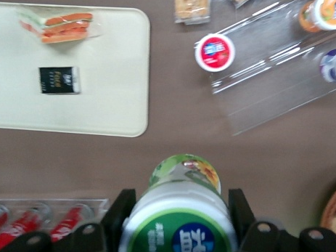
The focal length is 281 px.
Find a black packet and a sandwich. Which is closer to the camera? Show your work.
Black packet: pixel (58, 80), depth: about 56.9 cm
Sandwich: pixel (57, 24), depth: about 50.1 cm
Comparison: 50.1 < 56.9
Closer: sandwich
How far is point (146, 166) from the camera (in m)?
0.62
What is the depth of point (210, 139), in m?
0.60
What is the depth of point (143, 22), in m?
0.57
